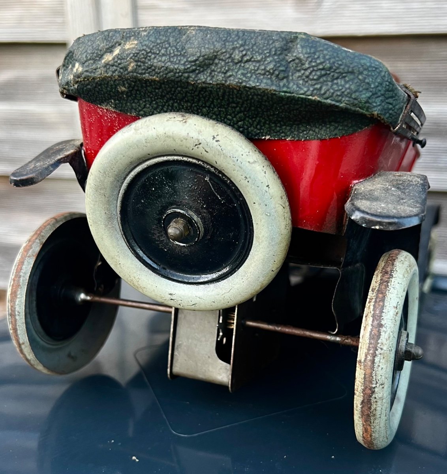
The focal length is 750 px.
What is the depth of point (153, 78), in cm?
18.6
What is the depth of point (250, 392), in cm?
24.1
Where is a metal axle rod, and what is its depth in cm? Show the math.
Position in the image: (245, 322)
Edges: (75, 294), (357, 341)
Apparent size = √((357 − 75)² + (341 − 294)²) = 286 px
Physical size ≈ 8.6 cm
Depth = focal length × physical size / apparent size = 750 × 8.6 / 286 = 22.6 cm
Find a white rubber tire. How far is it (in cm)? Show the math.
Position in the image: (215, 155)
Edges: (105, 145), (280, 267)
Apparent size = √((280 − 105)² + (267 − 145)²) = 213 px
Physical size ≈ 5.5 cm
Depth = focal length × physical size / apparent size = 750 × 5.5 / 213 = 19.4 cm
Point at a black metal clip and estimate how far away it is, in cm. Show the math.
Position in the image: (411, 120)
Edges: (406, 87), (413, 145)
Apparent size = √((413 − 406)² + (145 − 87)²) = 58 px
Physical size ≈ 1.6 cm
Depth = focal length × physical size / apparent size = 750 × 1.6 / 58 = 20.7 cm
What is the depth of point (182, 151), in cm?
19.1
